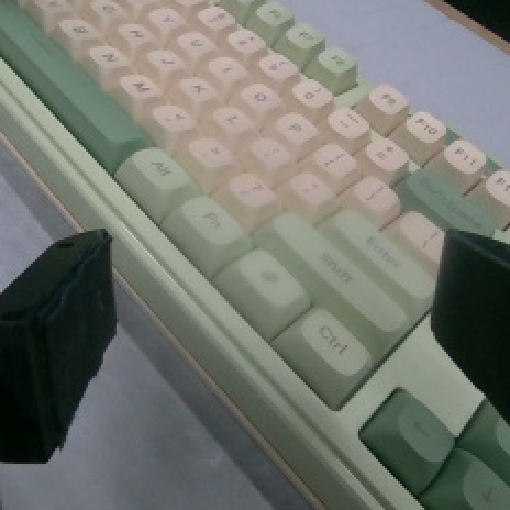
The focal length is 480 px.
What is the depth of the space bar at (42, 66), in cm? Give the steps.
Real size ≈ 1.6 cm
Endpoints: (26, 82), (60, 50)
Size in the image = √((60 - 26)² + (82 - 50)²) = 47 px
Distance = focal length × real size / size in the image = 480 × 1.6 / 47 = 16.3 cm
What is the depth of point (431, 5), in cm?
40.2
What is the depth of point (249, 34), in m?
0.201
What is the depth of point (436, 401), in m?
0.127
